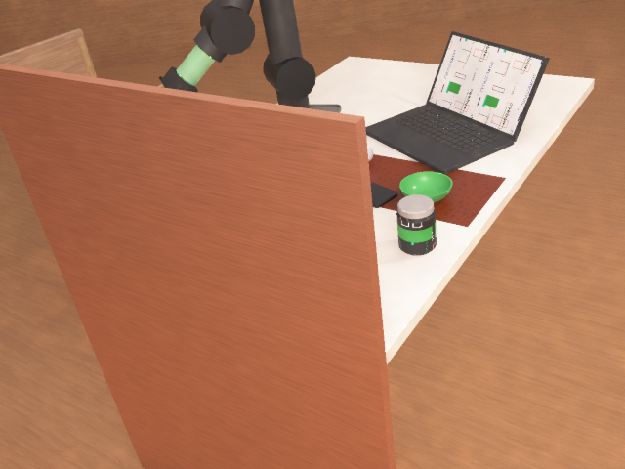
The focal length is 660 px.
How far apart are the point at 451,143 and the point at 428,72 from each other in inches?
20.28

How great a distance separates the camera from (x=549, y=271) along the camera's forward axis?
7.598 feet

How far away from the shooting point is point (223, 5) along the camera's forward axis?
4.611 feet

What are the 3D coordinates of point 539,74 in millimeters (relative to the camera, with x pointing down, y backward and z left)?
(-361, -1499, -514)

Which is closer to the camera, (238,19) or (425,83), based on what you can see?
(238,19)

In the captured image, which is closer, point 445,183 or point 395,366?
point 445,183

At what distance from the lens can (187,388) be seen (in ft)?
4.633

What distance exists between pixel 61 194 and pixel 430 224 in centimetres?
70.6

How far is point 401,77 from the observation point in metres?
1.999

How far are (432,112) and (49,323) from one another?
1.590 meters

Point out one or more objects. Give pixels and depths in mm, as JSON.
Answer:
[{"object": "laptop", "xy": [467, 106], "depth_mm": 1664}, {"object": "bowl", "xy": [427, 185], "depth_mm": 1427}, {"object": "jar", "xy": [416, 225], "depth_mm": 1190}]

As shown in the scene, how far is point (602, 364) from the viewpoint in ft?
6.327

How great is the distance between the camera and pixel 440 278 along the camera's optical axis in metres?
1.168

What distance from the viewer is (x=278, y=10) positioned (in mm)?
1454

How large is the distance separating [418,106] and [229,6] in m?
0.634

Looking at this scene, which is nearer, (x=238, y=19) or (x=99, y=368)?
(x=238, y=19)

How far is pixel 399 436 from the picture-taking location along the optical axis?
180.7 cm

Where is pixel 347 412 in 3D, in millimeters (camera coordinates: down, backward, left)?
(300, -1115, -58)
